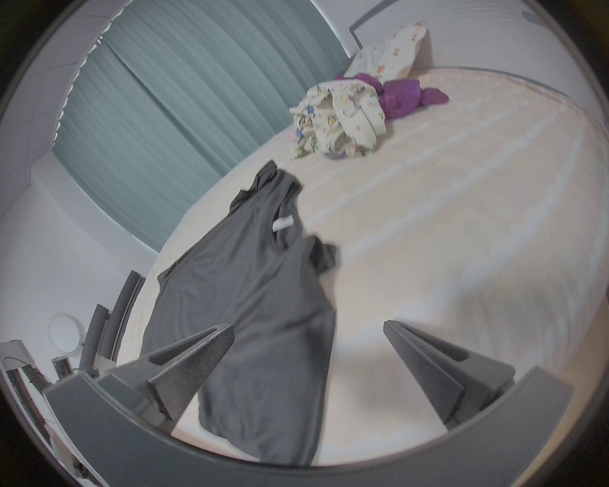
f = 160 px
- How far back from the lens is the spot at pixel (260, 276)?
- Somewhere near 0.185 meters.
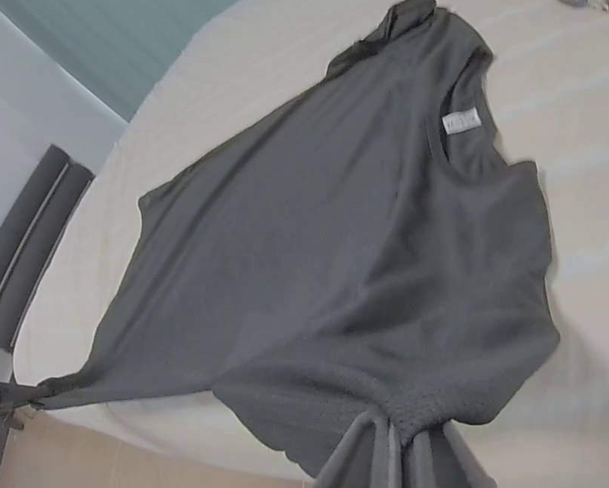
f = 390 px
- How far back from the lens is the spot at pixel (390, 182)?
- Somewhere near 0.324 meters.
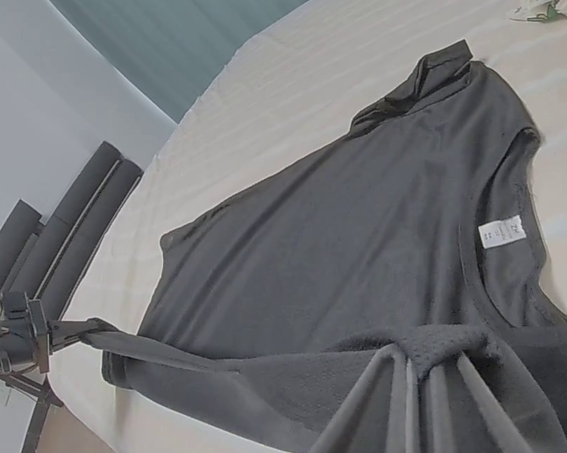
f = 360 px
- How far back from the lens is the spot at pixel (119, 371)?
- Somewhere near 0.487 meters.
